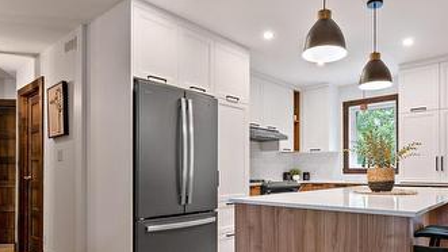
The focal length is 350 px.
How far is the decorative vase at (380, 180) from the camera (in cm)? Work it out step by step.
Endpoints: (367, 179), (394, 179)
Real span ≈ 20.4 cm
Apparent span = 394 − 367 = 27 px
Depth = focal length × real span ÷ apparent span = 350 × 20.4 ÷ 27 = 264.4 cm
